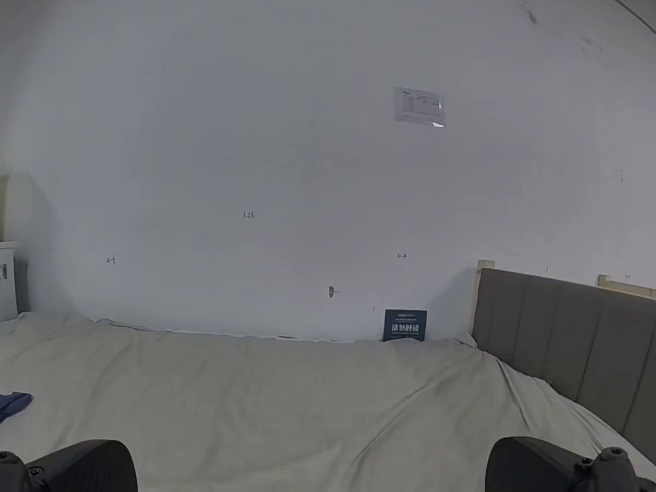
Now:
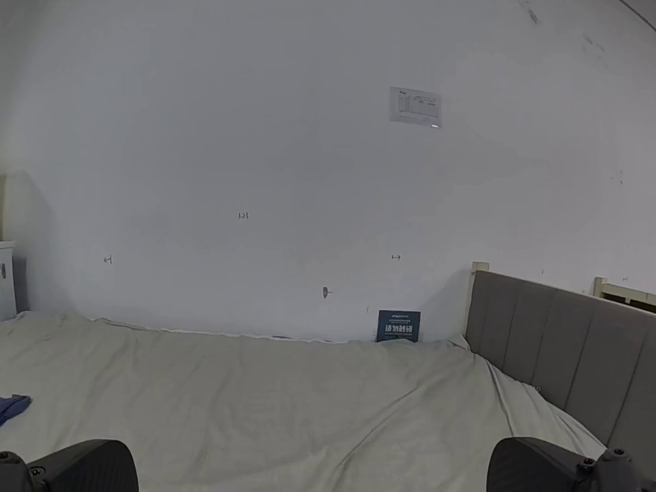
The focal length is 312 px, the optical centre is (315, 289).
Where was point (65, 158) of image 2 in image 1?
[68, 159]
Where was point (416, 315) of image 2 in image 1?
[422, 314]
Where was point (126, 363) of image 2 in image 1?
[130, 362]
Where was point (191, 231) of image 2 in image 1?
[196, 231]
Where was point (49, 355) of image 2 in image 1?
[51, 354]
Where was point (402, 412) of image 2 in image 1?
[415, 408]
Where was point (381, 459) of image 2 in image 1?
[397, 454]
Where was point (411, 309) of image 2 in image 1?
[417, 308]
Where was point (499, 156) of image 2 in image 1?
[502, 155]
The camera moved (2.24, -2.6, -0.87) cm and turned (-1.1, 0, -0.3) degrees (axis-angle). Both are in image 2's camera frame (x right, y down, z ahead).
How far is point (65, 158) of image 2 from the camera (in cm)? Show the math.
In image 1: (68, 159)
Lens distortion: too large to triangulate
Estimated depth ≈ 113.2 cm
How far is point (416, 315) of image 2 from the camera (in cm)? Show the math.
In image 1: (422, 314)
Lens distortion: small
Corrected for the turn = (422, 314) rotated by (1.1, 0, 0.3) degrees = (422, 309)
Shift in x = 422 − 416 = 6 px, too small to triangulate
Estimated depth ≈ 124.6 cm
